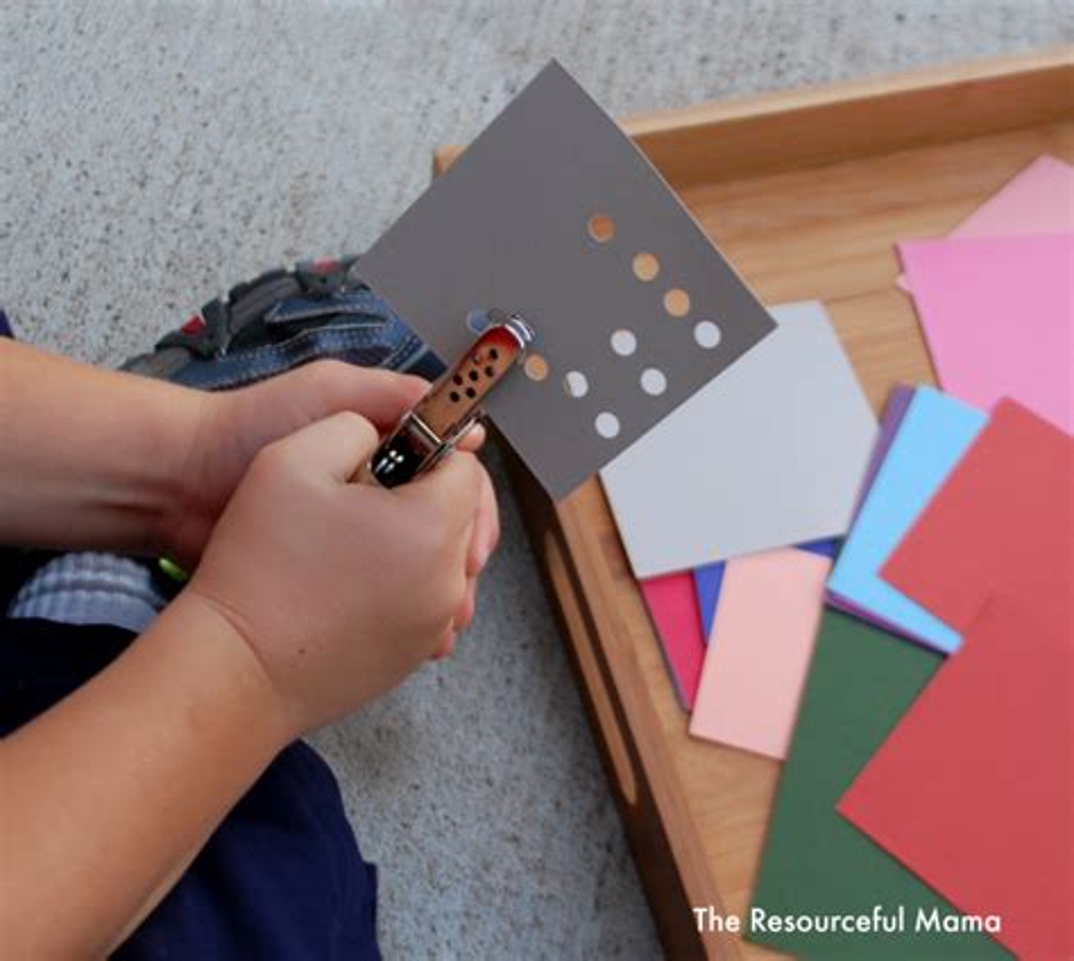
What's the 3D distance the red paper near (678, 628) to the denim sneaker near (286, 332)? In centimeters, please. 13.1cm
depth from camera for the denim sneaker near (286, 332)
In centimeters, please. 48.4cm
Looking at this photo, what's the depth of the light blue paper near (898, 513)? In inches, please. 18.0in
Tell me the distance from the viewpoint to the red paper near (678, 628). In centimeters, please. 44.9cm
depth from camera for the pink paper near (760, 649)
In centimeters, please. 44.7cm
